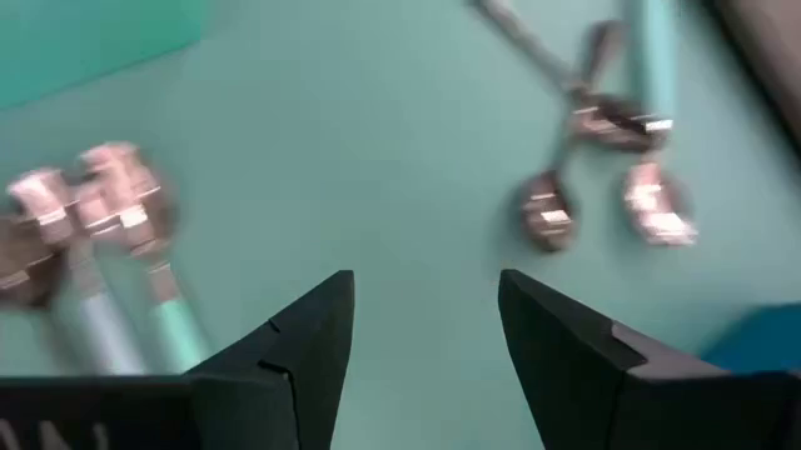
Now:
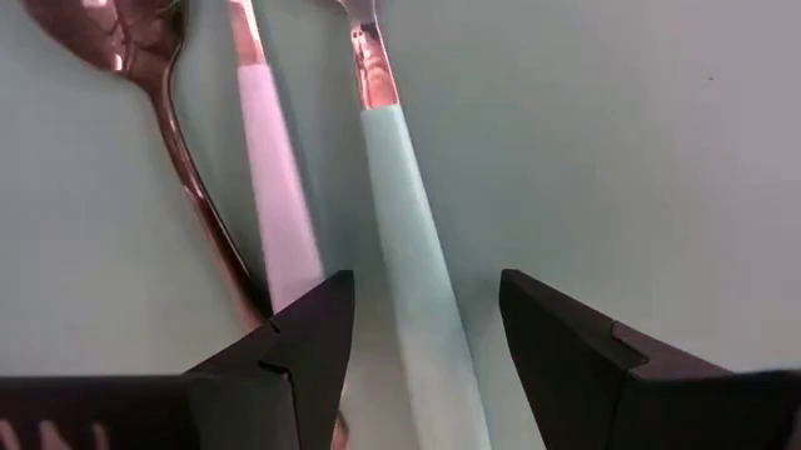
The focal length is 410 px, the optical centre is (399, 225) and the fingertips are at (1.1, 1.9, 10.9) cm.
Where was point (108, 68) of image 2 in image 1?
[13, 300]
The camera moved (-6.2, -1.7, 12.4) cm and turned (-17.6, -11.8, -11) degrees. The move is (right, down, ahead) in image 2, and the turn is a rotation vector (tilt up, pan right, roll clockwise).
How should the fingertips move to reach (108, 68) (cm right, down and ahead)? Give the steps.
In image 1: (13, 300)
Lens distortion: too large to triangulate
Depth by eye: about 10.1 cm
Right of the camera = (x - centre x) * depth / focal length = (108 - 399) * 10.1 / 410 = -7.2 cm
Down from the camera = (y - centre y) * depth / focal length = (68 - 225) * 10.1 / 410 = -3.9 cm
Offset = (right, down, depth) - fingertips = (-7.2, -3.9, 10.1) - (1.1, 1.9, 10.9) = (-8.3, -5.8, -0.8) cm
Would the fingertips close on that exact spot? no
